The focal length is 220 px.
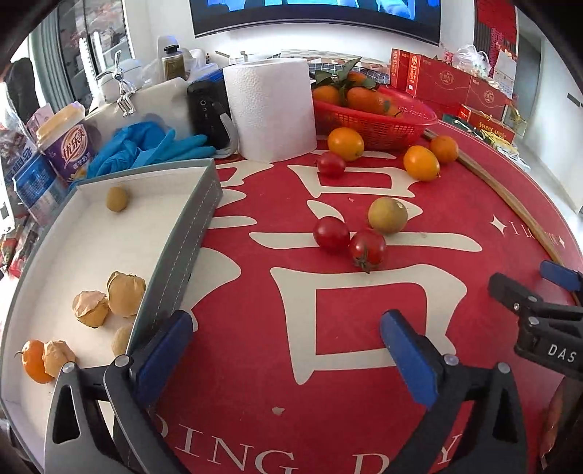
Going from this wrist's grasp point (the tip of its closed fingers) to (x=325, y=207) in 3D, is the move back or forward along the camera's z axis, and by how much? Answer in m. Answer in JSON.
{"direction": "forward", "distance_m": 0.036}

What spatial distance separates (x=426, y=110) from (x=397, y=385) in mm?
297

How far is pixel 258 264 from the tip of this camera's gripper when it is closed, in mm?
32

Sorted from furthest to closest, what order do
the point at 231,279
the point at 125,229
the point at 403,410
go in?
1. the point at 125,229
2. the point at 231,279
3. the point at 403,410

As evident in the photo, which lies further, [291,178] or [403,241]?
[291,178]

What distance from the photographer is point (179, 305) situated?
122 millimetres

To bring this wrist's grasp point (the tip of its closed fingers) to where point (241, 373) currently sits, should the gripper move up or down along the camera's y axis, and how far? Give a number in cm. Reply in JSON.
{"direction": "down", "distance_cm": 2.9}

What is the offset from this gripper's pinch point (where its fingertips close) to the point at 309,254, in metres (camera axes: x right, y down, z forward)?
(0.015, -0.031, 0.011)

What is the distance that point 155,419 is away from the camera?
81mm

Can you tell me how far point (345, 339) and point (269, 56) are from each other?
177.1 centimetres

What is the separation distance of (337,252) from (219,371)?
0.10 metres

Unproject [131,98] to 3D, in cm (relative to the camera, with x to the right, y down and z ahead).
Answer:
(-17.4, -16.9, 16.3)

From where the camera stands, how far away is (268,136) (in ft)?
0.61

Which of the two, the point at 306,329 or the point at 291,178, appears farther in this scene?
the point at 291,178

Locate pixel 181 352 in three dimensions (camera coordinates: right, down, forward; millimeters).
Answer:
(-50, 49, 91)

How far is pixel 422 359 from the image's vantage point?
0.214ft

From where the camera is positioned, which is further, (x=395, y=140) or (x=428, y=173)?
(x=395, y=140)

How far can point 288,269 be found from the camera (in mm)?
136

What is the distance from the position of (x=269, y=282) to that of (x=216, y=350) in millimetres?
50

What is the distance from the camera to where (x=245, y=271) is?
0.449 feet

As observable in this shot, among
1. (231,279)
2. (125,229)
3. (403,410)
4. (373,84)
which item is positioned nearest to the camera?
(403,410)

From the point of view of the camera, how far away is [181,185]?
17.5 cm

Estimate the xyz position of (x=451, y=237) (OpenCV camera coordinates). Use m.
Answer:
(0.131, -0.009, 0.143)

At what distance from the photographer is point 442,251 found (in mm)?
135

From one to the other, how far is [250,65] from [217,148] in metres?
0.11

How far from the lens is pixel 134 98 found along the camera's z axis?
6.47 inches

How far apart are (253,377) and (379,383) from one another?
65mm
